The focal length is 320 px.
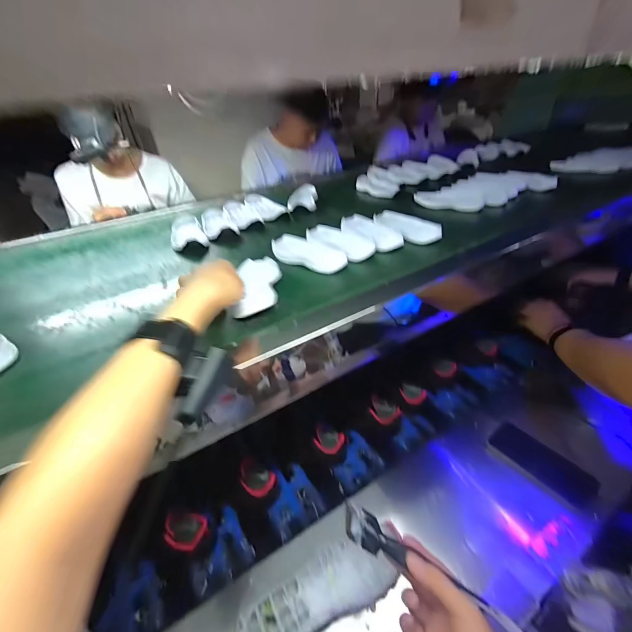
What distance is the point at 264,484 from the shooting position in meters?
0.56

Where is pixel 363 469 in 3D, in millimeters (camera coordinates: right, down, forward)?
(93, 300, 624)

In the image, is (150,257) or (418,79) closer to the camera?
(150,257)

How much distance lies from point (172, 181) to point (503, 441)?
1420 millimetres

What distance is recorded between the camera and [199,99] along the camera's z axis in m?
1.33

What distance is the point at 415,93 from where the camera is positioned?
1.63 m

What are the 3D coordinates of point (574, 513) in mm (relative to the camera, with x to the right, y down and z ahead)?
(406, 310, 503)

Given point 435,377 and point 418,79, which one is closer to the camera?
point 435,377

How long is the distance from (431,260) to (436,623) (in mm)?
459

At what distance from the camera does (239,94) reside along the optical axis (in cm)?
140.1

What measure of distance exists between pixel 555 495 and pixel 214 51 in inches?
67.14

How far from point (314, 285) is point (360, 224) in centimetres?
23.6

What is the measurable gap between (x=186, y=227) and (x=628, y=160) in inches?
47.99

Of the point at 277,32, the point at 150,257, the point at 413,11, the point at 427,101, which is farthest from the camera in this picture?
the point at 427,101

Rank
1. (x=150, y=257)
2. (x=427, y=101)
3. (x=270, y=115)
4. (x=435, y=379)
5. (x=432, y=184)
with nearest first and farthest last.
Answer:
(x=150, y=257) < (x=435, y=379) < (x=432, y=184) < (x=270, y=115) < (x=427, y=101)

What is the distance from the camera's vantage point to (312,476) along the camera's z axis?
2.069 feet

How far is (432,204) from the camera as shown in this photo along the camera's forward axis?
0.75 meters

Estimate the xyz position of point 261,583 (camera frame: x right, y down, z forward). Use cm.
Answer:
(-7.9, 38.6, 46.1)

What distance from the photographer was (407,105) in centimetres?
168.1

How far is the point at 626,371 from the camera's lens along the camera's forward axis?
0.51m

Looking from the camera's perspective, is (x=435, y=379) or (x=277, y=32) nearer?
(x=435, y=379)

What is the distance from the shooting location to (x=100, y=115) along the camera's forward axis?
90.8 cm

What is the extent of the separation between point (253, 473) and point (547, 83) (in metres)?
2.37
